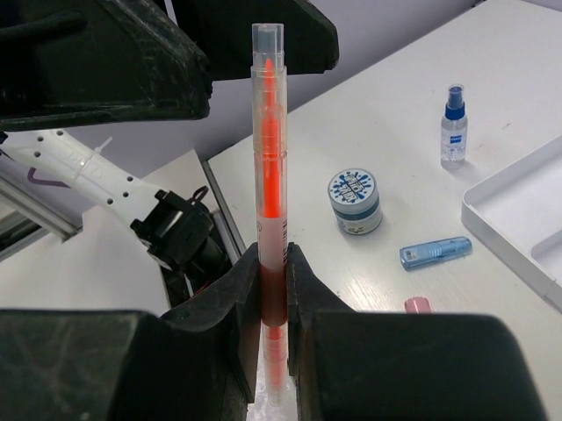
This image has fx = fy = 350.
Input: is the blue-capped bottle at <453, 122> thinner than 3 in across
Yes or no?
Output: Yes
Input: Between the thin orange pen at <268, 69> and the blue-capped bottle at <453, 122>, which is at greater depth? Answer in a sentence.
Output: The blue-capped bottle is further away.
